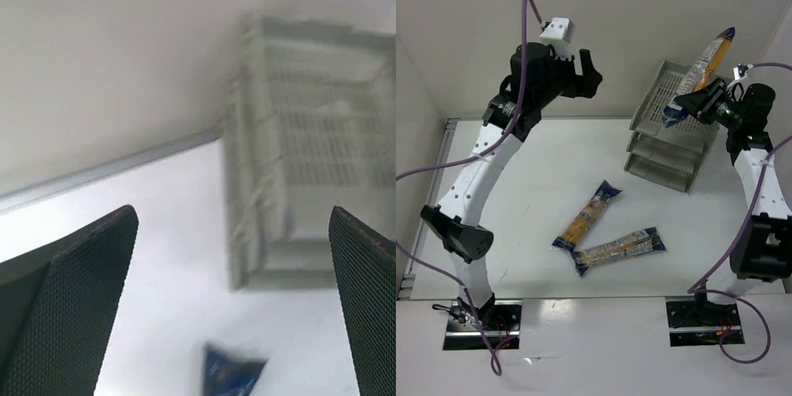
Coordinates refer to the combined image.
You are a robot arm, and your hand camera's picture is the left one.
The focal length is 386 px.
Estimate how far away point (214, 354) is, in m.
0.508
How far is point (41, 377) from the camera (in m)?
0.083
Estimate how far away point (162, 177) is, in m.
0.659
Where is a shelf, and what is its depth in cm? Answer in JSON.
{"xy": [324, 137], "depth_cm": 49.3}
